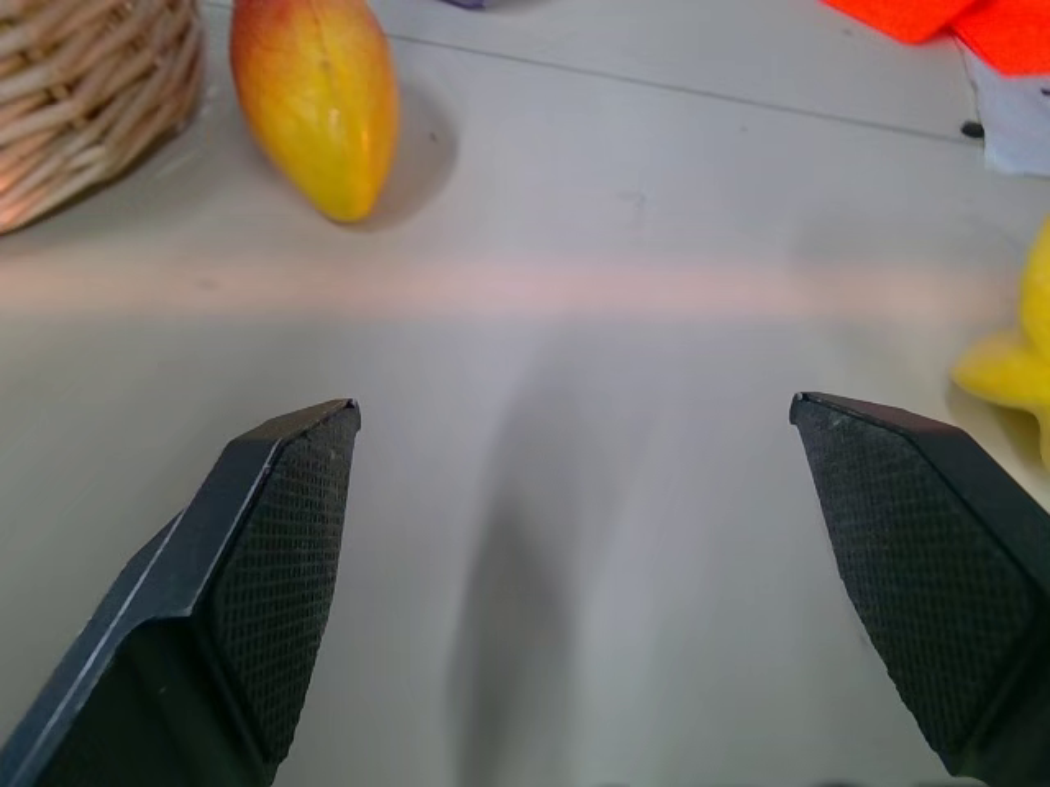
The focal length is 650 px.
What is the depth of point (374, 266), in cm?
20.0
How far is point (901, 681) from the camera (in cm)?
7.4
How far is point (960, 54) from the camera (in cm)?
36.1
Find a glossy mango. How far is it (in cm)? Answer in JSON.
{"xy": [315, 77], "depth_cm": 18.1}
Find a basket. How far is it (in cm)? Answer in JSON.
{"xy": [100, 74], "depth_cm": 17.8}
